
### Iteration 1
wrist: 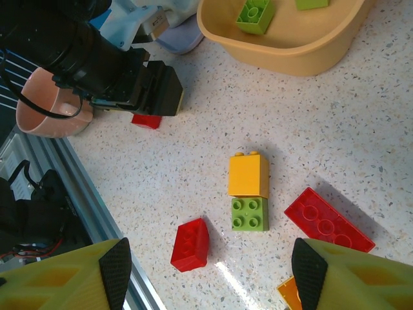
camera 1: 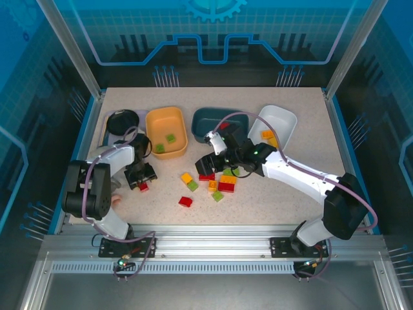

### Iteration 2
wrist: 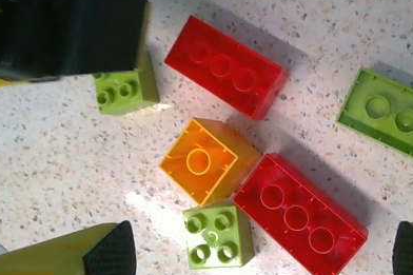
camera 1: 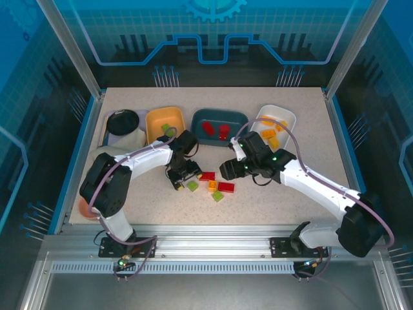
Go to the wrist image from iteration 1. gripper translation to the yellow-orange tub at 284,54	right: 6cm / up: 6cm / forward: 16cm
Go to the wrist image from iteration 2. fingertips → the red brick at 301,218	12cm
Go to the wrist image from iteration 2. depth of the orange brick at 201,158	21cm
